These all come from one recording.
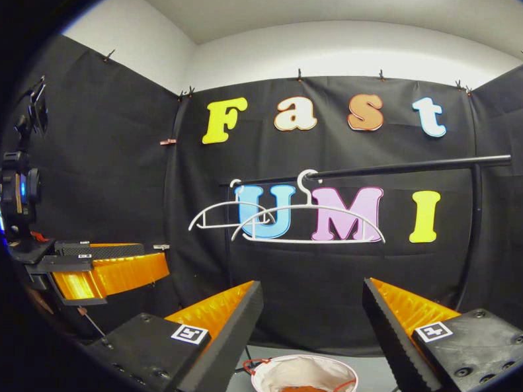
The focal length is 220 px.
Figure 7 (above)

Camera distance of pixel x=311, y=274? 38.4 in.
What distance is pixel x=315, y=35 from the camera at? 60.2 in.
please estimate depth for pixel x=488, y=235 21.8 in.
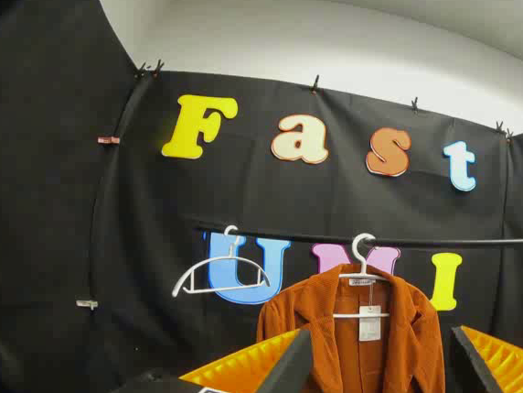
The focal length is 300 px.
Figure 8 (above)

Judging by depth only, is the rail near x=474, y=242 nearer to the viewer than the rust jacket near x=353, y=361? Yes.
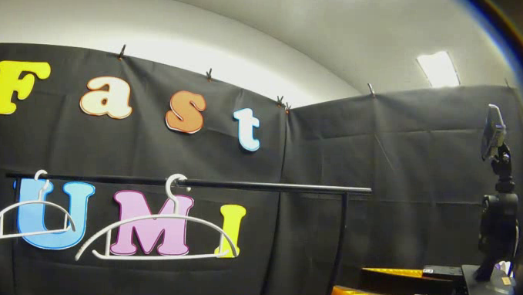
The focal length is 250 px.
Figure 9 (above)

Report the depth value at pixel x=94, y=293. 22.8 in.
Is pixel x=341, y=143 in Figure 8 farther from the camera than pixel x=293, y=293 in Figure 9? Yes.
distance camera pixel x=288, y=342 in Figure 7 40.1 in.
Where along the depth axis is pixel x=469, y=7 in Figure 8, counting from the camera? 57.8 in.
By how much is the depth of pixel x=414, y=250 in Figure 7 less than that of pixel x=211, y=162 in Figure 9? 12.6 in.
